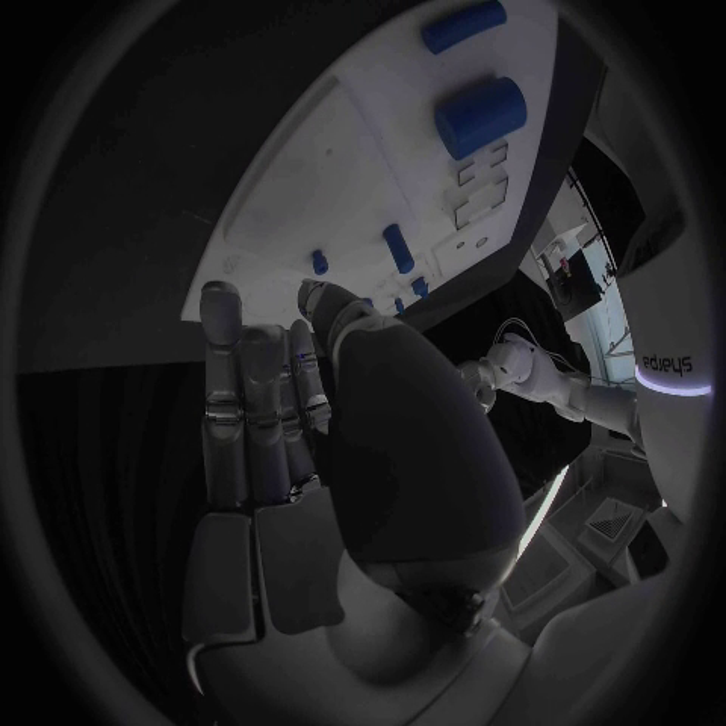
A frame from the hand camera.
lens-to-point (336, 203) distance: 12.4 cm
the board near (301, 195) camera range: 10.7 cm
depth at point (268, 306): 21.4 cm
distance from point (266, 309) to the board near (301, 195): 13.5 cm
